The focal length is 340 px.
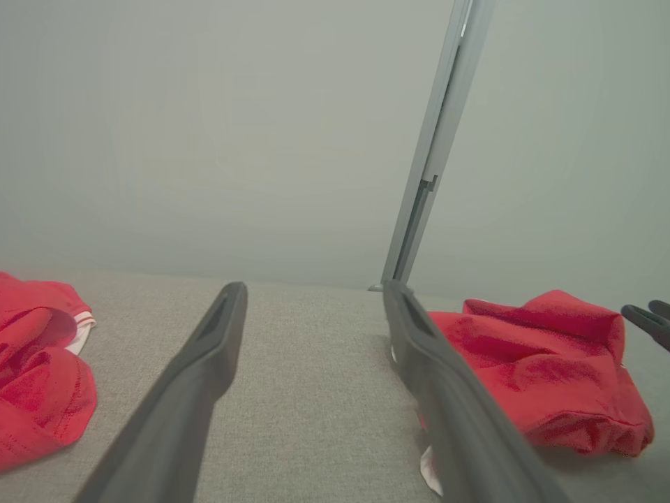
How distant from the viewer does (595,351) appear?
259 millimetres

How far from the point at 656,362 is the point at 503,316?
31.0 centimetres

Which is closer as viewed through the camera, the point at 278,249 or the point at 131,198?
the point at 131,198

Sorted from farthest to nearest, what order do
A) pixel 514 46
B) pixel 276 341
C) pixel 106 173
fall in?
1. pixel 514 46
2. pixel 106 173
3. pixel 276 341

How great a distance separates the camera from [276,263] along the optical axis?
71.7 cm

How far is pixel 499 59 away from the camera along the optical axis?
2.161 ft

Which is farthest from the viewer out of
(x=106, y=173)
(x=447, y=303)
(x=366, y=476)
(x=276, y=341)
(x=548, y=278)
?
(x=548, y=278)

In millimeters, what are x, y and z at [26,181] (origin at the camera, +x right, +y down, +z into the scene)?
(-527, -120, 553)

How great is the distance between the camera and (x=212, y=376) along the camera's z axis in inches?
2.94

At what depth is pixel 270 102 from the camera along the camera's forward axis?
602 mm

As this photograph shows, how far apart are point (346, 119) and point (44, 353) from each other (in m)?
0.571

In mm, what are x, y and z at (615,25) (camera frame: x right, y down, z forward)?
(540, -436, 664)

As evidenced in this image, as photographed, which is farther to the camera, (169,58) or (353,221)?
(353,221)

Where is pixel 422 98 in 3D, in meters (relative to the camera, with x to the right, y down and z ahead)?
(0.164, -0.286, 0.657)

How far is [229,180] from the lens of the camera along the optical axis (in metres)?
0.634

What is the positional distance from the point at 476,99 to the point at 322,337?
58.4 centimetres

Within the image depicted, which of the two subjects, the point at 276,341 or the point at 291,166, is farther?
the point at 291,166

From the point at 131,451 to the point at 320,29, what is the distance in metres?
0.661

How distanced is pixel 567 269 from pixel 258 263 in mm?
760

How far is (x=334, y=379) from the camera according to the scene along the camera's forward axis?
0.946 ft

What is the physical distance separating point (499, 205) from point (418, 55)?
360 mm

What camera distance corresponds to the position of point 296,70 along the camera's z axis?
23.32 inches

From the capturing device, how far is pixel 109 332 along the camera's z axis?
0.294 meters
